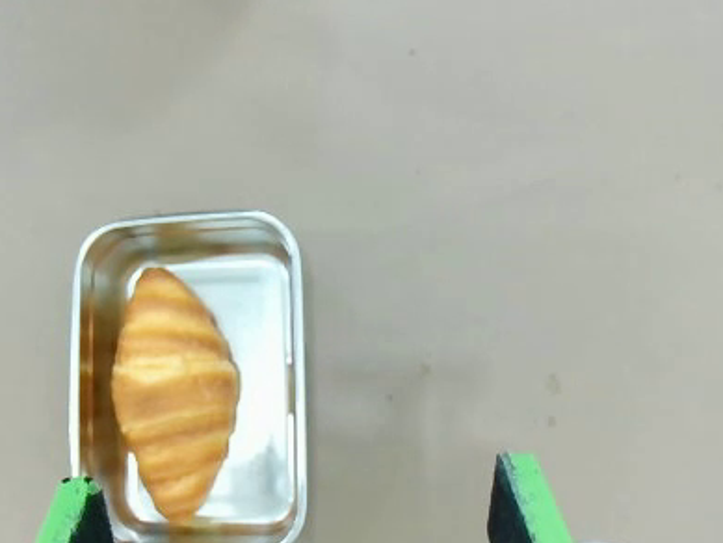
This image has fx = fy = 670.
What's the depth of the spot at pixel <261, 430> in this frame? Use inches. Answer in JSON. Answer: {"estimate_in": 15.1}
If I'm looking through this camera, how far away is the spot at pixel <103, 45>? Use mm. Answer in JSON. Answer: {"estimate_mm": 443}
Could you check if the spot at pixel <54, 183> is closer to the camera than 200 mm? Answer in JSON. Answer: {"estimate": false}
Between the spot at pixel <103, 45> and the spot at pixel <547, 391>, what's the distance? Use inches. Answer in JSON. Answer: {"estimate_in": 14.8}
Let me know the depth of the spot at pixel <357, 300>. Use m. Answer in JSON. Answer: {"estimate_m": 0.401}
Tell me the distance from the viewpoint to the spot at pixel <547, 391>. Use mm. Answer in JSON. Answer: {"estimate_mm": 388}
